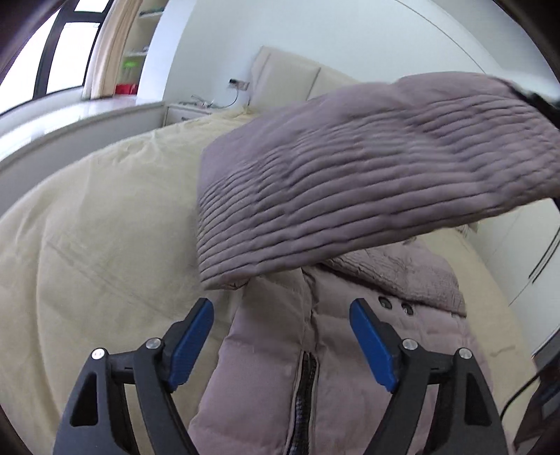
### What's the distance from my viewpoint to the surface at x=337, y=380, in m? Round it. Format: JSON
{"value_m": 0.14}

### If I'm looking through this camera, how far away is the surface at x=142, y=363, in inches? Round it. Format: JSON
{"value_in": 2}

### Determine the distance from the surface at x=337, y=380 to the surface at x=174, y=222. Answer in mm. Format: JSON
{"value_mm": 236}

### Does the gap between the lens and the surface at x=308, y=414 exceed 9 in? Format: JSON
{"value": false}

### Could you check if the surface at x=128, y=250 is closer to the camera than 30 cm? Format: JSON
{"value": true}

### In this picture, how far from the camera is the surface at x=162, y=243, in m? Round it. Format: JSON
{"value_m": 0.20}

